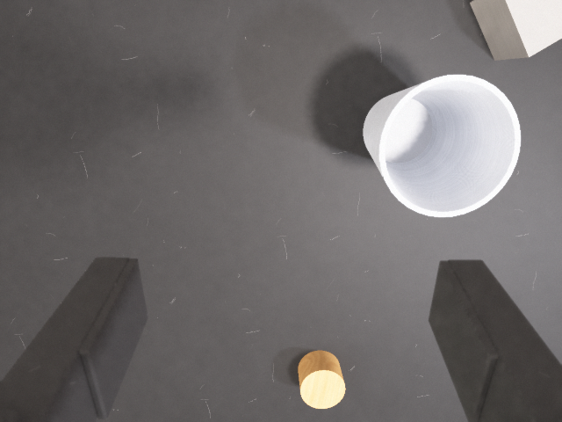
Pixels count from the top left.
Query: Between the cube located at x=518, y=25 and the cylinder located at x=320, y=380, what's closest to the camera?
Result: The cube
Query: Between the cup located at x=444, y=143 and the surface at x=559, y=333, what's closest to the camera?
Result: The cup located at x=444, y=143
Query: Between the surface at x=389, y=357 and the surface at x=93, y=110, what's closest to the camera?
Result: The surface at x=93, y=110
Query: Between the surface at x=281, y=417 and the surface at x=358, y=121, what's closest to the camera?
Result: The surface at x=358, y=121
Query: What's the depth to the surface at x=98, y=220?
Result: 35.3 cm
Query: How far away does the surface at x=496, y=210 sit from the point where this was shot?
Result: 36.2 cm
